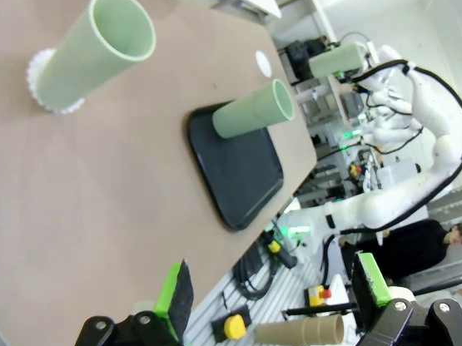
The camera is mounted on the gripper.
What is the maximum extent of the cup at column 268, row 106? about 17.5 centimetres
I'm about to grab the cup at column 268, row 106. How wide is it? about 7.0 centimetres
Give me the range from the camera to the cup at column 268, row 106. about 56.4 centimetres
